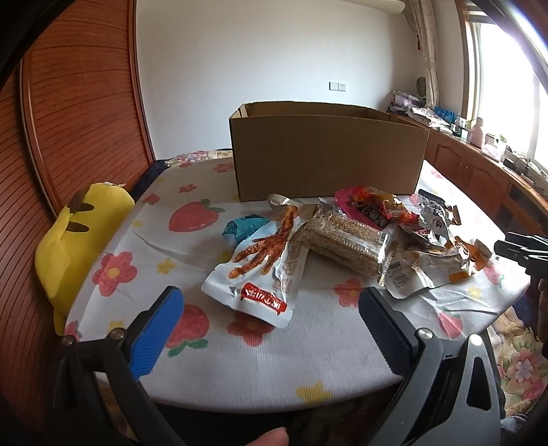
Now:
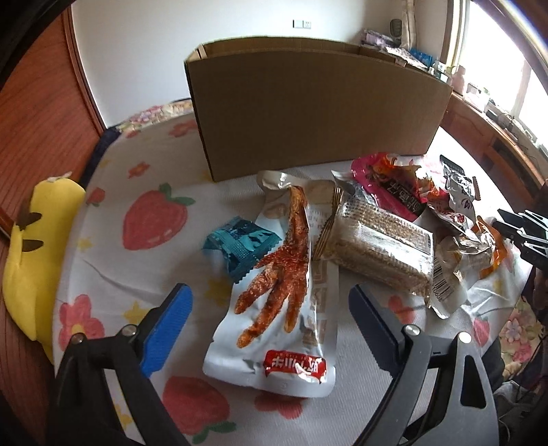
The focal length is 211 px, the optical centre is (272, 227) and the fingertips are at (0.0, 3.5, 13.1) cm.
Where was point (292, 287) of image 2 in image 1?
[272, 252]
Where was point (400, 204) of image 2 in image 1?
[369, 221]
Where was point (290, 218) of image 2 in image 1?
[283, 220]
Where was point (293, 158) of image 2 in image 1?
[298, 190]
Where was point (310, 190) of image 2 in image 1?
[303, 210]
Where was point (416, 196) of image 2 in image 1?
[384, 214]
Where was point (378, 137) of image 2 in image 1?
[369, 177]
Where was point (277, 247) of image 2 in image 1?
[271, 235]
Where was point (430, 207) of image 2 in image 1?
[401, 226]
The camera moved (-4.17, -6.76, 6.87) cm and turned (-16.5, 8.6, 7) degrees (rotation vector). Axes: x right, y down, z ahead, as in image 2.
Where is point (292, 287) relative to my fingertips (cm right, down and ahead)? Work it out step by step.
Same point in image 1: (272, 252)
Lens distortion: small
Without the rotation = (272, 252) rotated by (16.5, -8.6, -7) degrees = (239, 193)
Parallax in y = 193 - 287 = -94 px
Pixels from centre = 193 - 227 = -34 px
Depth = (focal length × move down - pixels from centre × move ahead) / parallax = (211 × (-6.76) - (-34) × 6.87) / (-94) = (-1426.36 - (-233.58)) / (-94) = -1192.78 / (-94) = 12.7 cm
Right of the camera = (x - centre x) × depth / focal length = (292 - 272) × 12.7 / 211 = 1.2 cm
Down from the camera = (y - centre y) × depth / focal length = (287 - 227) × 12.7 / 211 = 3.6 cm
From the fingertips = (right, down, depth) - fingertips = (1.2, 3.6, 12.7) - (0.0, 3.5, 13.1) = (1.2, 0.1, -0.4) cm
If I closed now, would that point be between the fingertips? yes
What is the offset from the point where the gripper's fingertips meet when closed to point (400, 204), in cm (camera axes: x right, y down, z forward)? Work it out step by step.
Same point in image 1: (369, 221)
Lens distortion: too large to triangulate
Depth ≈ 16.8 cm
Right of the camera ≈ 11.8 cm
Down from the camera ≈ -2.1 cm
From the fingertips = (right, down, depth) - fingertips = (11.8, -2.1, 16.8) - (0.0, 3.5, 13.1) = (11.8, -5.6, 3.7) cm
If I closed now, would that point be between the fingertips? no
